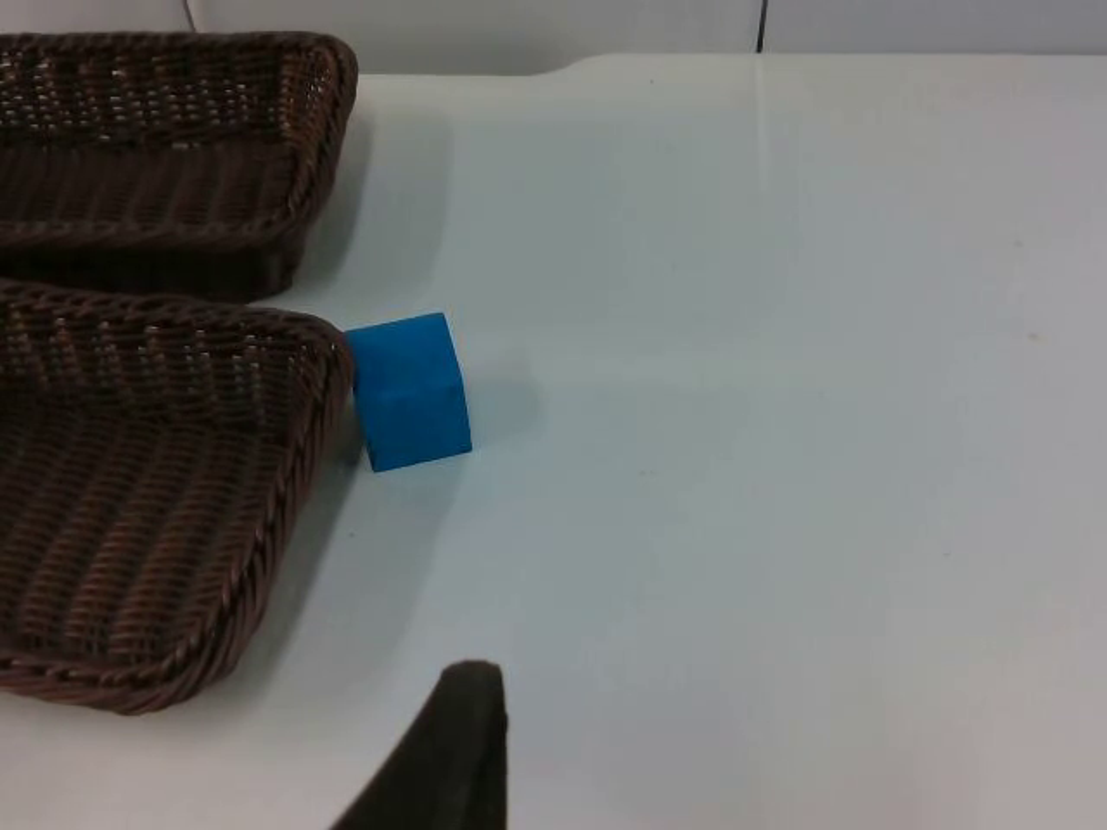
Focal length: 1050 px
Input: How long is it, the blue cube? A rough figure will do.
Output: 7 centimeters
Input: Edge to edge, how wide is the blue cube? A rough figure will do.
Output: 5 centimeters
Input: Need depth of the blue cube from the camera. A rough figure will do.
Output: 47 centimeters
